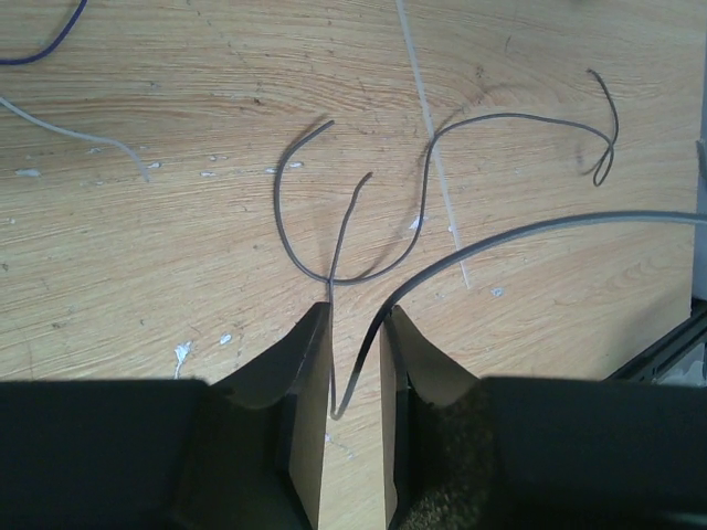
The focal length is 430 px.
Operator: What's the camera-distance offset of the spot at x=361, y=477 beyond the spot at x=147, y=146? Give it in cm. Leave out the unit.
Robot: 11.1
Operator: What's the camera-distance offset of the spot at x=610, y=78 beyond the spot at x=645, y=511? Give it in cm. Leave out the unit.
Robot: 41.4
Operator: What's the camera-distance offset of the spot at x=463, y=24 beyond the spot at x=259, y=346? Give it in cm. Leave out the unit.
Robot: 5.8
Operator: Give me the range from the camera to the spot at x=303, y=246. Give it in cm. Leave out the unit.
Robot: 27.1
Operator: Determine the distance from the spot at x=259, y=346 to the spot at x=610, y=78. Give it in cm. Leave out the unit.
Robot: 44.2
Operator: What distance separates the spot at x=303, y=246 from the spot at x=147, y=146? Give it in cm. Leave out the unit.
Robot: 10.3
